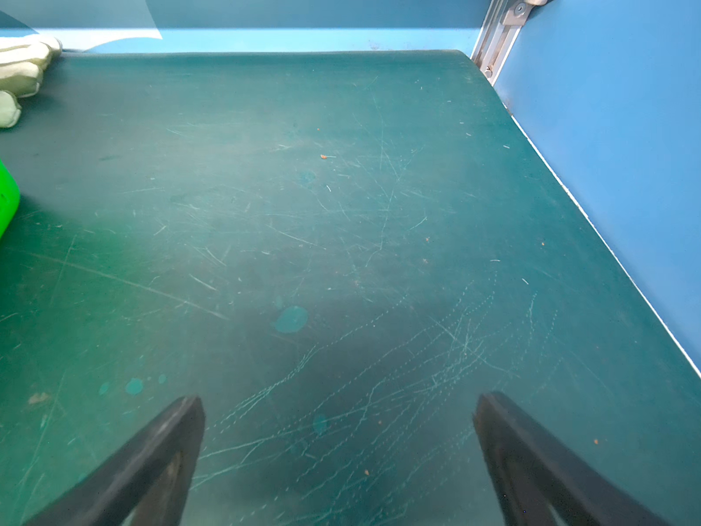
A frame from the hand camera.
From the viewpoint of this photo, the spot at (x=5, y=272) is 171 mm away.
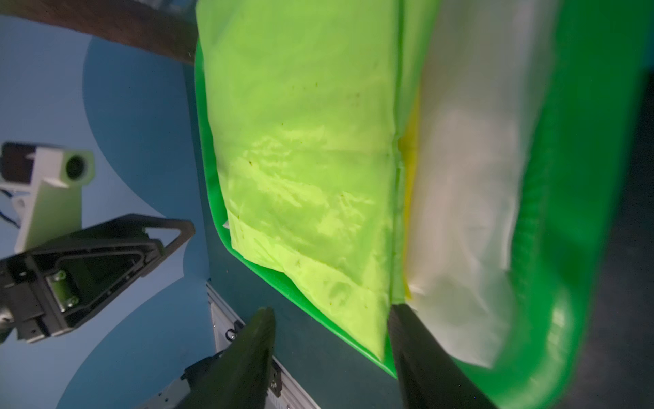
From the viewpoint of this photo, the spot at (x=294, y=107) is 151 mm away.
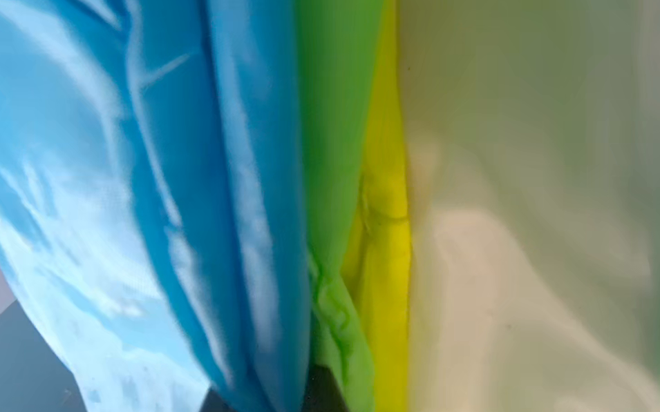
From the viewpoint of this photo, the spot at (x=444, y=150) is 103 mm away.
